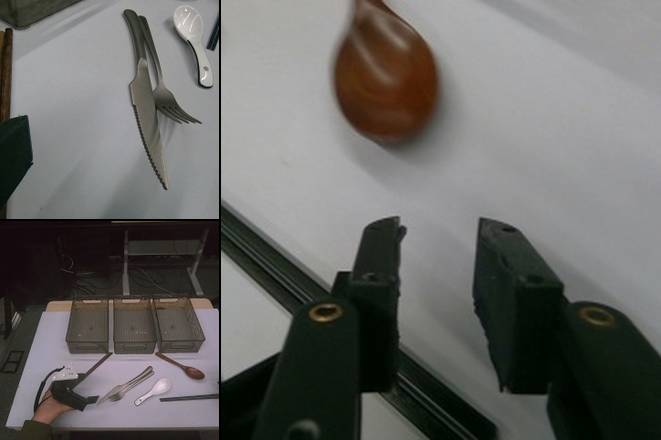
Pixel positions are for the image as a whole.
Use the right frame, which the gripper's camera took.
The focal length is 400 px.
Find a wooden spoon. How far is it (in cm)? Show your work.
Location: (386, 77)
Endpoints: (333, 72), (438, 72)
Span in pixels = 438 - 333 = 105 px
True span ≈ 4.0 cm
Depth = focal length × true span / span in pixels = 400 × 4.0 / 105 = 15.2 cm
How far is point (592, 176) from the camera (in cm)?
13.8
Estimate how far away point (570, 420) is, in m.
0.06
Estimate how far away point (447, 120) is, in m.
0.15
